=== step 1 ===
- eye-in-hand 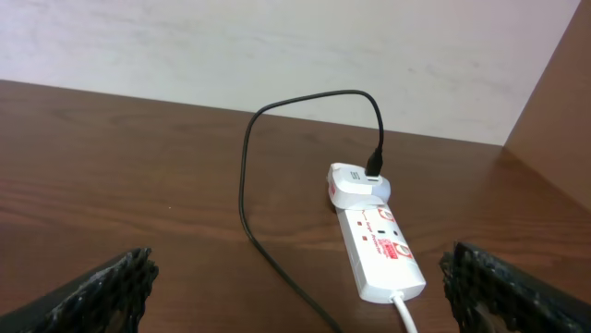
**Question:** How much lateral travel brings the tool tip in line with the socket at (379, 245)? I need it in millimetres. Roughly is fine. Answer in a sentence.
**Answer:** The lateral offset of the socket at (379, 245) from the gripper fingertips is 86 millimeters to the right.

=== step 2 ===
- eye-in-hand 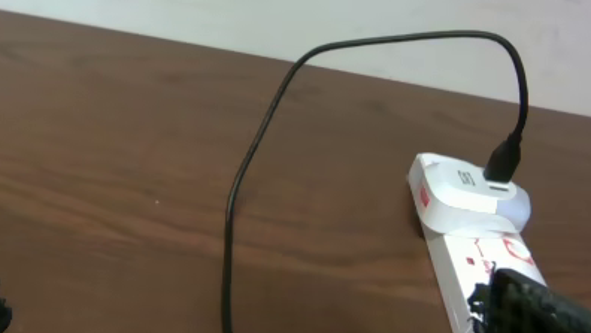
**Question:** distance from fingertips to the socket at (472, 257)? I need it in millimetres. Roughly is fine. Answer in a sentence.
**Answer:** The socket at (472, 257) is located 264 millimeters from the end effector's fingertips.

